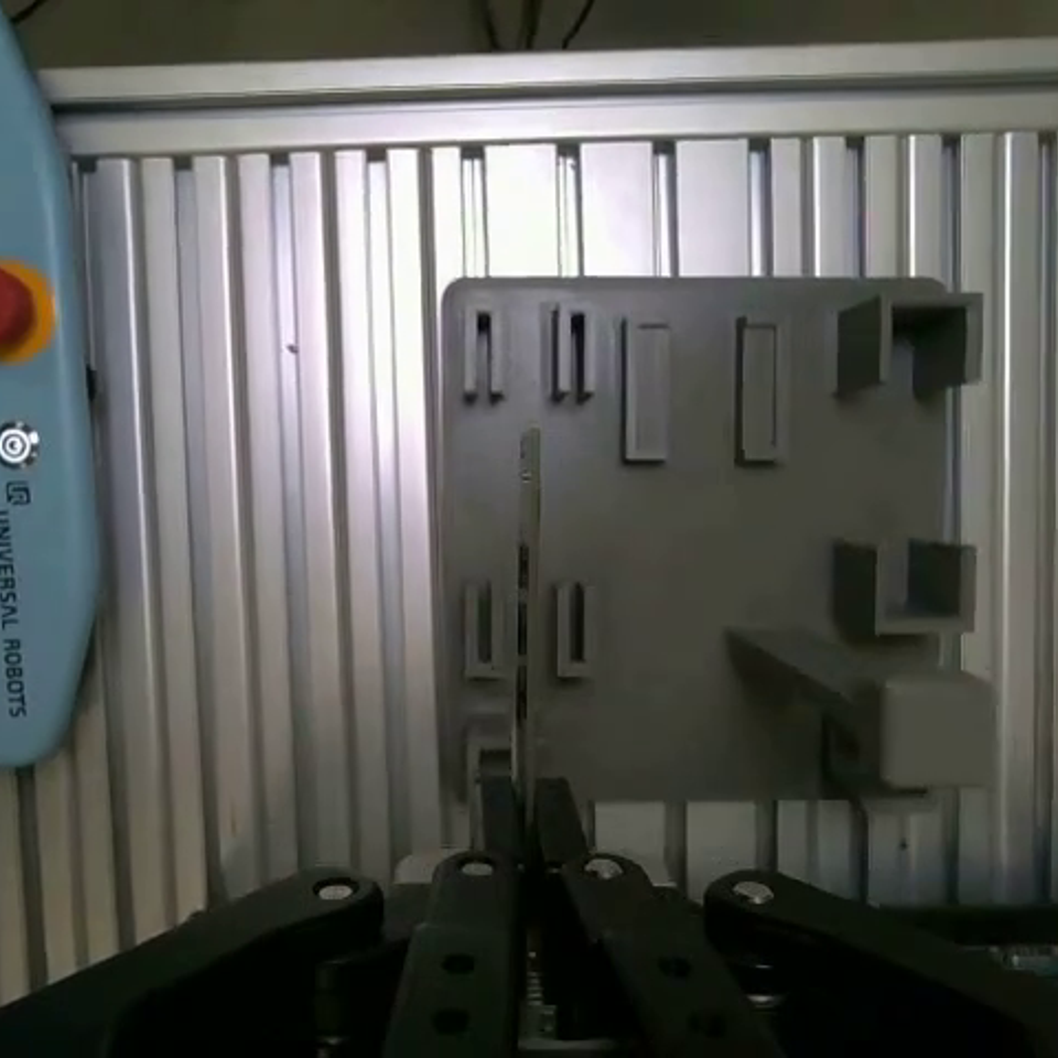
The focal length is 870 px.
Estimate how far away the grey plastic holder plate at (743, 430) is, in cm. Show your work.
Real size ≈ 21.4 cm
Edge pixels: (709, 281), (709, 796)
Size in the image = 796 - 281 = 515 px
Depth = focal length * real size / size in the image = 870 * 21.4 / 515 = 36.2 cm
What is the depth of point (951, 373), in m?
0.327
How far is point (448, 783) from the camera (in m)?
0.371
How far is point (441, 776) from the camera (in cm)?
37.1
